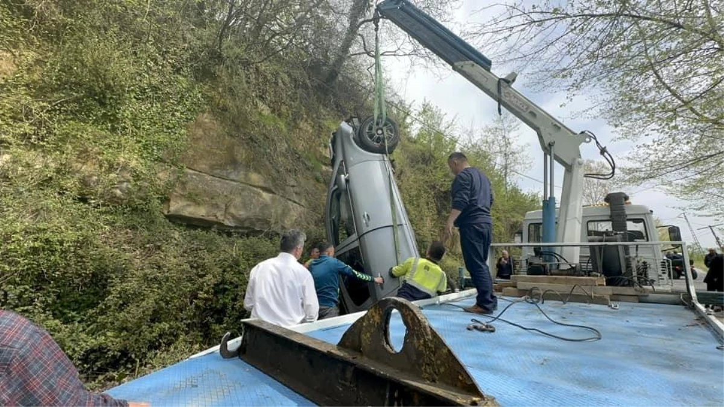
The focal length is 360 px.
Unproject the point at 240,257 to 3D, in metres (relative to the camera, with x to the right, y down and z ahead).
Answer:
(-1.86, 0.83, 5.48)

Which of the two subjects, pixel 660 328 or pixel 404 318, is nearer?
pixel 404 318

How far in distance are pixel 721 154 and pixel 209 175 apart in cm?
1064

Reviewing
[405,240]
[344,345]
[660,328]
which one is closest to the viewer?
[344,345]

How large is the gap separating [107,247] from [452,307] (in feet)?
13.4

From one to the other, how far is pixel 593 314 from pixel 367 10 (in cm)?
839

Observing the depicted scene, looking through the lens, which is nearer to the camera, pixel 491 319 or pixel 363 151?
pixel 491 319

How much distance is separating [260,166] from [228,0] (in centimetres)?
355

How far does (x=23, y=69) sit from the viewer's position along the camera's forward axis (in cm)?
495

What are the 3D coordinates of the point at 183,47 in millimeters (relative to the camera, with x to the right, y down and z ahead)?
(-3504, -3059, 7027)

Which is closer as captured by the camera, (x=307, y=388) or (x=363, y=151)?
(x=307, y=388)

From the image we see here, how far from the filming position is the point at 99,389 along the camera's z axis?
11.8ft

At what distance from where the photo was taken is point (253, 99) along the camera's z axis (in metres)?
7.91

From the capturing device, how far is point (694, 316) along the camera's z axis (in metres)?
3.15

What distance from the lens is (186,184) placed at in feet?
19.8

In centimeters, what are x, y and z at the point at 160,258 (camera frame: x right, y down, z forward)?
(-264, 72, 470)

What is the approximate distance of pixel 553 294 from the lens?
409cm

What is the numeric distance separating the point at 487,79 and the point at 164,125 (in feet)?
18.1

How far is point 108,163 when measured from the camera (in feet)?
16.8

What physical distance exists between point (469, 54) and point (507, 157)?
13346 mm

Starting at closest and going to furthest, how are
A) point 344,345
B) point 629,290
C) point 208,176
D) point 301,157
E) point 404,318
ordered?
1. point 404,318
2. point 344,345
3. point 629,290
4. point 208,176
5. point 301,157

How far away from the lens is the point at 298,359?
1619 mm

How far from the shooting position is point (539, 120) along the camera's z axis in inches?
228
